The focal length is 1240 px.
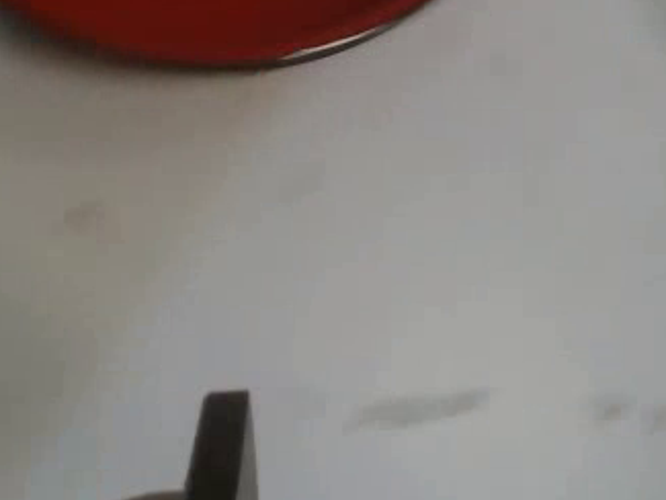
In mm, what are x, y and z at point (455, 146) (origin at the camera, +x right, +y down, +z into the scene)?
(44, -37, 444)

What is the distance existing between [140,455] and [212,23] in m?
0.14

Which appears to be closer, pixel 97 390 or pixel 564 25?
pixel 97 390

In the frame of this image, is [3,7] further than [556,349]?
No

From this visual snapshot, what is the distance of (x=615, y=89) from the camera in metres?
0.47

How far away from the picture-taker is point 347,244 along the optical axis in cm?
43.0

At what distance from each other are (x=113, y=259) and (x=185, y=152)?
0.142 feet

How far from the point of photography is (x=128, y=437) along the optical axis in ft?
1.33

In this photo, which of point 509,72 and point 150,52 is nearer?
point 150,52

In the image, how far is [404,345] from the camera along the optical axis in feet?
1.43

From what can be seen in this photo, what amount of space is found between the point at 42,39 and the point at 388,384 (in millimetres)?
165

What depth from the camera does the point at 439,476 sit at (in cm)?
43.6

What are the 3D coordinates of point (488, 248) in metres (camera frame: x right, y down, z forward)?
(0.056, 0.000, 0.446)

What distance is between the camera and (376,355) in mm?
431

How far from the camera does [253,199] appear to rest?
0.42 metres

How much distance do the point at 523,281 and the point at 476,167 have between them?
1.77 inches

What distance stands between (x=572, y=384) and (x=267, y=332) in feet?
0.38

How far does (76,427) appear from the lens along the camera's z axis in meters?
0.40

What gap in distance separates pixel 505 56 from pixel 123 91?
14.0 centimetres

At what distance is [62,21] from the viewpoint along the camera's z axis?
37.3 cm

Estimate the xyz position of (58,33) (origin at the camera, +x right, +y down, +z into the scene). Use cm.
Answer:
(-8.3, -6.6, 37.3)
